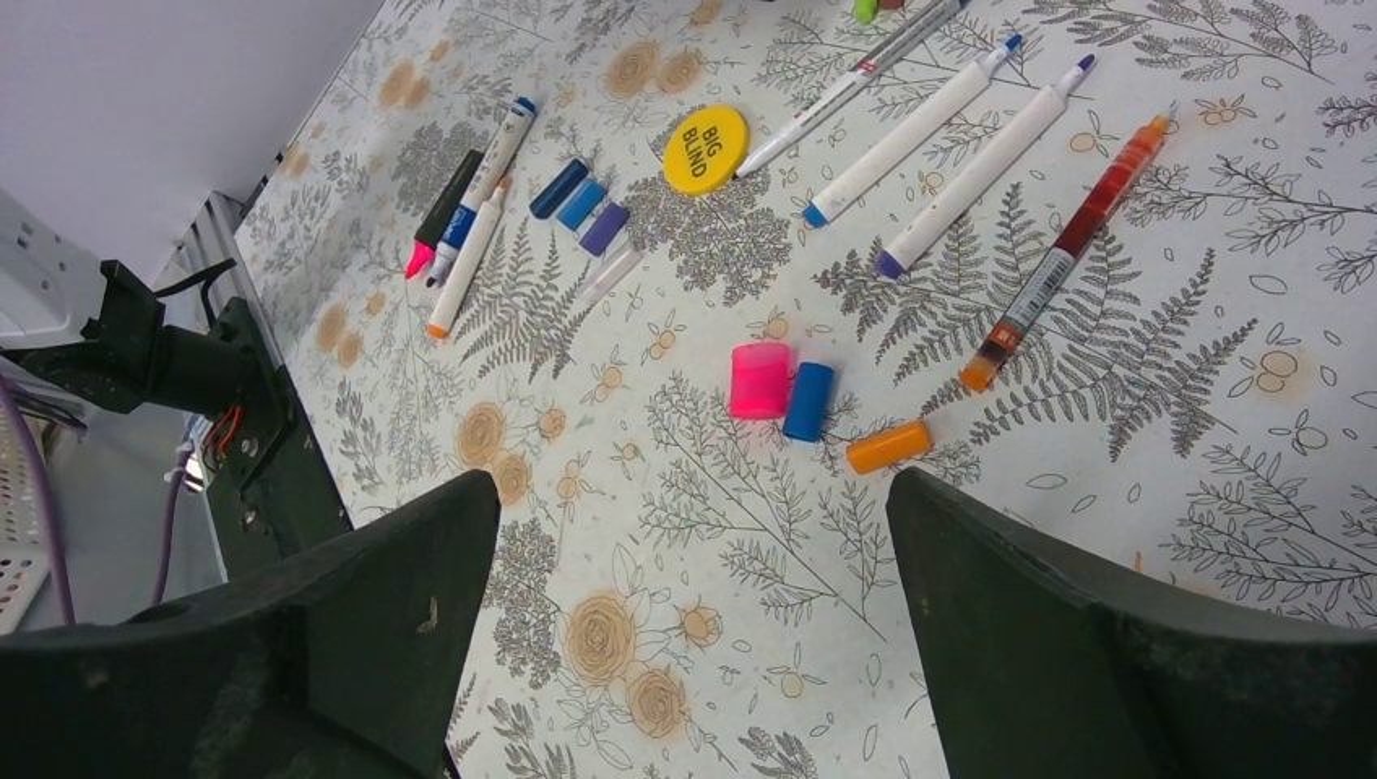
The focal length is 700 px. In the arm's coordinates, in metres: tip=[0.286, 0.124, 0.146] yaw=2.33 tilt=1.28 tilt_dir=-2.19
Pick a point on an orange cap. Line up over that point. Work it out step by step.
Orange cap: at (905, 438)
Spot straight below the gripper: (898, 556)
Error right in the picture ≈ 0.010 m
Error up in the picture ≈ 0.041 m
Picture right, in the arm's axes = (cos(yaw), sin(yaw)) = (cos(2.33), sin(2.33)) = (-0.688, 0.725)
Picture up, in the arm's axes = (-sin(yaw), cos(yaw)) = (-0.725, -0.688)
Move = error right · picture right + error up · picture up = 0.010 · (-0.688, 0.725) + 0.041 · (-0.725, -0.688) = (-0.037, -0.021) m
Target = tip + move = (0.286, 0.124) + (-0.037, -0.021) = (0.249, 0.103) m
Distance to move = √((-0.037)² + (-0.021)²) = 0.043 m
Lined up before moving (within 0.02 m)? 0.043 ≥ 0.02, so no
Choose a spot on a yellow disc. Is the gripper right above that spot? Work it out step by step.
Yellow disc: at (705, 153)
Spot straight below the gripper: (898, 556)
Error right in the picture ≈ -0.078 m
Error up in the picture ≈ 0.209 m
Picture right, in the arm's axes = (cos(yaw), sin(yaw)) = (cos(2.33), sin(2.33)) = (-0.688, 0.725)
Picture up, in the arm's axes = (-sin(yaw), cos(yaw)) = (-0.725, -0.688)
Move = error right · picture right + error up · picture up = -0.078 · (-0.688, 0.725) + 0.209 · (-0.725, -0.688) = (-0.098, -0.200) m
Target = tip + move = (0.286, 0.124) + (-0.098, -0.200) = (0.188, -0.076) m
Distance to move = √((-0.098)² + (-0.200)²) = 0.223 m
Lined up (within 0.02 m)? 0.223 ≥ 0.02, so no
